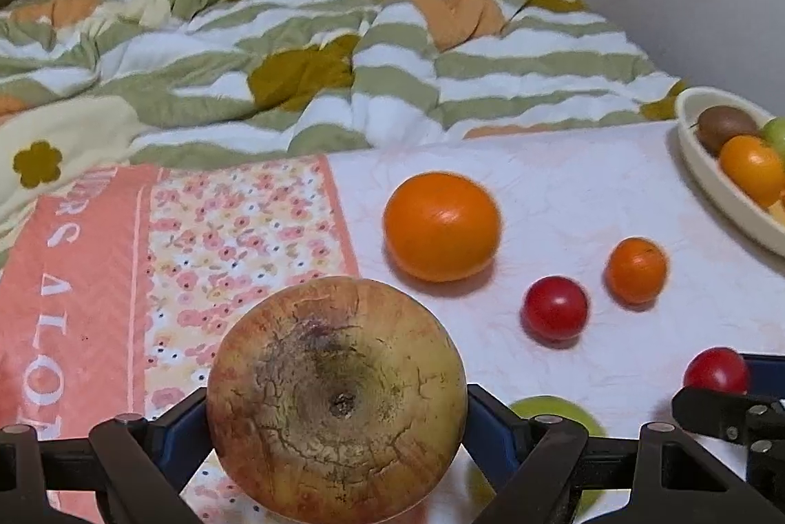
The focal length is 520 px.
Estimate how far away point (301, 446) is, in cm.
11.6
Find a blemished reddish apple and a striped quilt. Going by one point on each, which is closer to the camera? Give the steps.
Blemished reddish apple: pixel (339, 385), depth ≈ 12.0 cm
Striped quilt: pixel (189, 61), depth ≈ 69.7 cm
Comparison: 12.0 < 69.7
Answer: blemished reddish apple
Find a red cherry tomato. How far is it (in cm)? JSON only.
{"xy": [556, 304], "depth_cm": 22.1}
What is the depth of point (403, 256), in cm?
23.8
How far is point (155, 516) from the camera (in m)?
0.067
